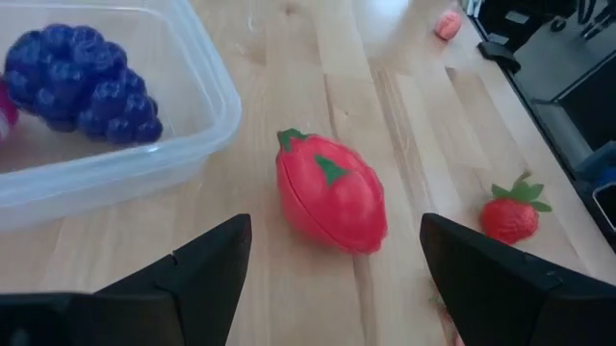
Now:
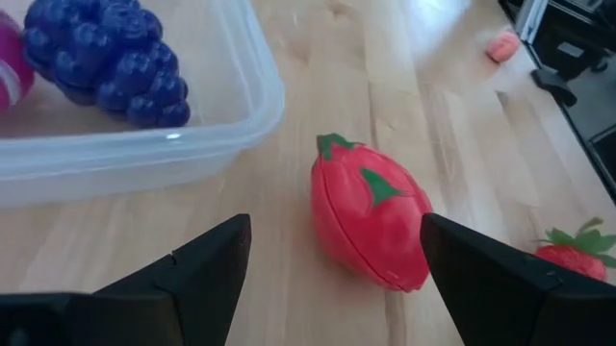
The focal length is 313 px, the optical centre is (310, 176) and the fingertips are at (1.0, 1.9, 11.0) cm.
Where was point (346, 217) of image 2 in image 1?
[307, 198]
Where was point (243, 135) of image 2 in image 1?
[211, 141]
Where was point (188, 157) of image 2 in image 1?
[164, 166]
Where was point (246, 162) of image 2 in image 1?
[218, 162]
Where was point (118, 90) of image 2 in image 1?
[96, 116]
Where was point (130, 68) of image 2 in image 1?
[103, 96]
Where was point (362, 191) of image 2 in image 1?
[318, 175]
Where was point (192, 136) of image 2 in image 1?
[165, 148]
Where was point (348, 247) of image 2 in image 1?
[312, 223]
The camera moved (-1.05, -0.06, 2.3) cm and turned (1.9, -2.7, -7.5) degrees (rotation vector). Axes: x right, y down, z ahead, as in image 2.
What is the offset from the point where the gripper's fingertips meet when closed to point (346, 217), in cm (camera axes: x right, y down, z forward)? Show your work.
In image 1: (307, 198)
Lens distortion: small
With the camera's turn undone = (307, 198) rotated by (-1.9, 2.7, 7.5) degrees = (318, 209)
Shift in x = 318 - 346 = -28 px
Pixels from centre = 318 - 310 = 8 px
Depth = (focal length · move right - pixels from centre · move ahead) / shift = (313 · (-1.05) - 8 · 2.3) / (-28) = (-328.65 - 18.4) / (-28) = -347.05 / (-28) = 12.4 cm
Right of the camera = (x - centre x) · depth / focal length = (346 - 310) · 12.4 / 313 = 1.4 cm
Down from the camera = (y - centre y) · depth / focal length = (217 - 176) · 12.4 / 313 = 1.6 cm
Offset = (right, down, depth) - fingertips = (1.4, 1.6, 12.4) - (1.0, 1.9, 11.0) = (0.4, -0.3, 1.4) cm
Between the fingers? maybe
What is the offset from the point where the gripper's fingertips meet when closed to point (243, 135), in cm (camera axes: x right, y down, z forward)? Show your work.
In image 1: (211, 141)
Lens distortion: small, but there's too little parallax to triangulate reliably
Depth ≈ 10.9 cm
Right of the camera = (x - centre x) · depth / focal length = (243 - 310) · 10.9 / 313 = -2.3 cm
Down from the camera = (y - centre y) · depth / focal length = (135 - 176) · 10.9 / 313 = -1.4 cm
Offset = (right, down, depth) - fingertips = (-2.3, -1.4, 10.9) - (1.0, 1.9, 11.0) = (-3.3, -3.3, -0.1) cm
Between the fingers? no
